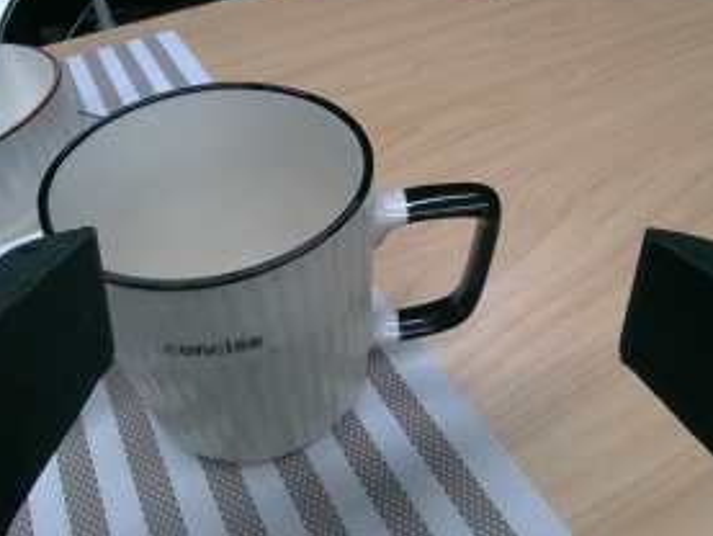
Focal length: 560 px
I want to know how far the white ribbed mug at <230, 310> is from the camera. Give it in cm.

13.8 cm.

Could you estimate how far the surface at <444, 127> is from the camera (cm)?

33.1 cm.

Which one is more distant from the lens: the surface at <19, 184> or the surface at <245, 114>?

The surface at <19, 184>.

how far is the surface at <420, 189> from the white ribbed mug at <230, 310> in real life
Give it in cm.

7.2 cm.

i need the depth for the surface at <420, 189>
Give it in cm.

17.4 cm.

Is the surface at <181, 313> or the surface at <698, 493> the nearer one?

The surface at <181, 313>.

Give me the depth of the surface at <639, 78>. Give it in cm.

35.9 cm.

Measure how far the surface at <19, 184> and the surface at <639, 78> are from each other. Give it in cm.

35.5 cm.

